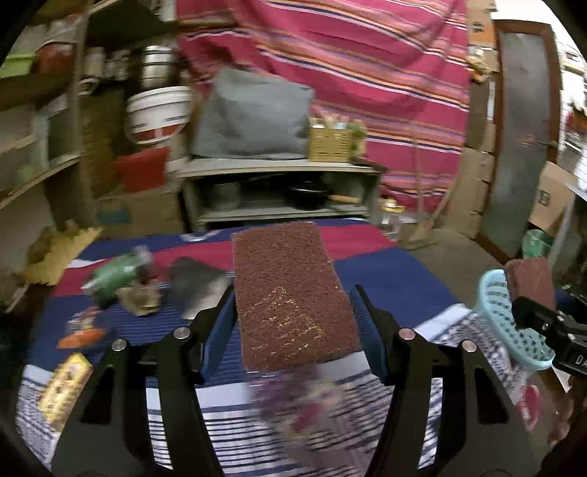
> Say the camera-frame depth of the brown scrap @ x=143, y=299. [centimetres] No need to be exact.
26 centimetres
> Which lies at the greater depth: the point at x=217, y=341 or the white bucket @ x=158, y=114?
the white bucket @ x=158, y=114
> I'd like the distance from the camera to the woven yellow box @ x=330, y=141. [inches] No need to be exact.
31 inches
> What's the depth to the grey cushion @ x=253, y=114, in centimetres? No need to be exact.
73 centimetres
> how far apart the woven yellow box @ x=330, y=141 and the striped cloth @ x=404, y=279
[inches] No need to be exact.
24 inches
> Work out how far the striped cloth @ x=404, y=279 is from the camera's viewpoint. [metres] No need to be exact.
0.33 metres
